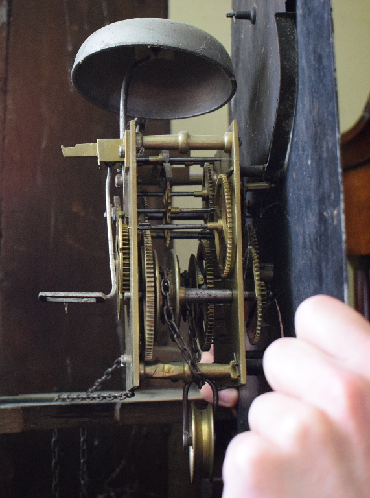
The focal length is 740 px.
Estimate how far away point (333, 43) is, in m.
0.396
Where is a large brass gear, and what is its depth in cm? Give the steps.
Position in the image: (148, 295)
Endpoints: (146, 230), (149, 360)
Size in pixels = sqrt((149 - 146)^2 + (360 - 230)^2) = 130 px
True size ≈ 8.0 cm
Depth = focal length * true size / size in pixels = 740 * 8.0 / 130 = 45.5 cm
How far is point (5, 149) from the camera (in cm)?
66.4
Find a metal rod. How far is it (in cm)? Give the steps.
Position in the image: (180, 160)
Endpoints: (136, 160), (220, 160)
Size in pixels = 220 - 136 = 84 px
True size ≈ 5.6 cm
Depth = focal length * true size / size in pixels = 740 * 5.6 / 84 = 49.3 cm
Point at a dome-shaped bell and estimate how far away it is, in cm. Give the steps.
Position in the image: (164, 73)
Endpoints: (74, 61), (234, 77)
Size in pixels = sqrt((234 - 74)^2 + (77 - 61)^2) = 161 px
True size ≈ 12.2 cm
Depth = focal length * true size / size in pixels = 740 * 12.2 / 161 = 56.1 cm
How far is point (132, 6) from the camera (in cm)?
70.0
